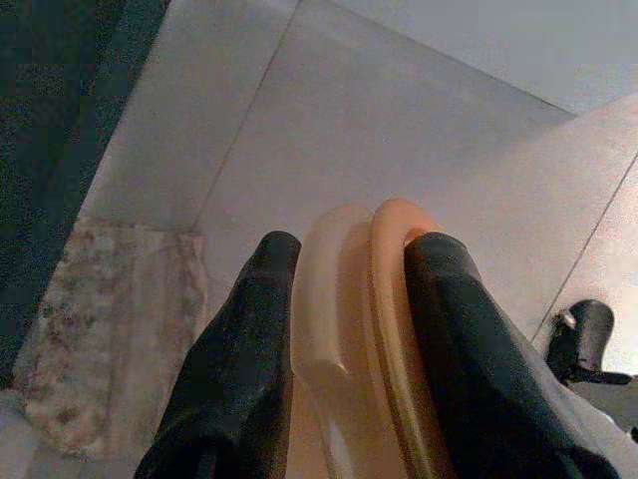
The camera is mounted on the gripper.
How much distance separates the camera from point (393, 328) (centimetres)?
6.6 centimetres

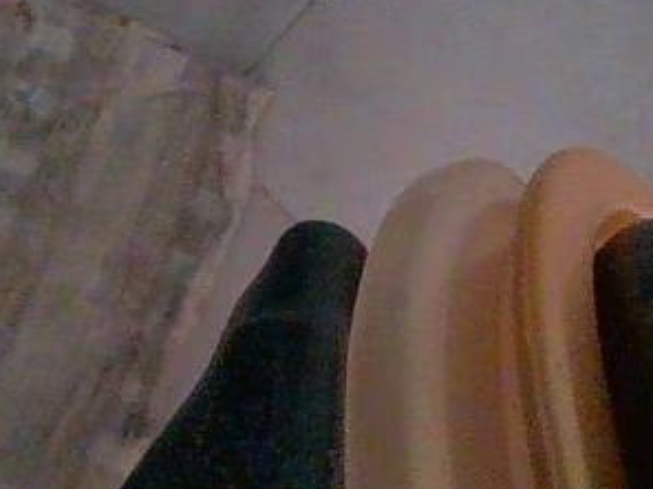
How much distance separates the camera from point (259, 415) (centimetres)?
6.4 centimetres

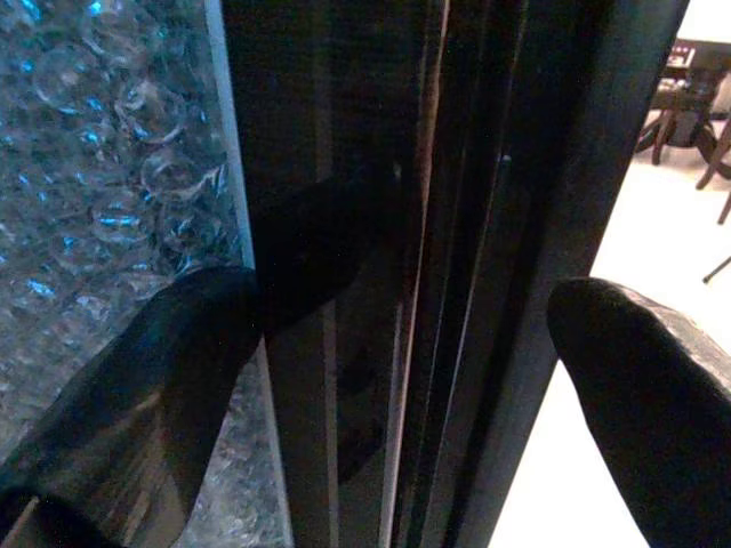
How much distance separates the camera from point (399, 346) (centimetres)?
10.5 centimetres

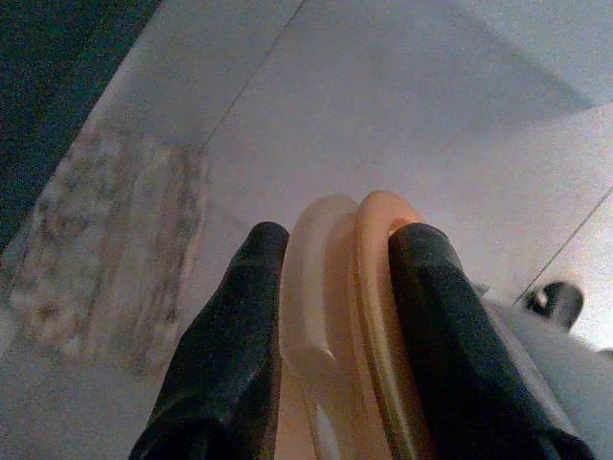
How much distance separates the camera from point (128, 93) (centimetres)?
61.8 centimetres

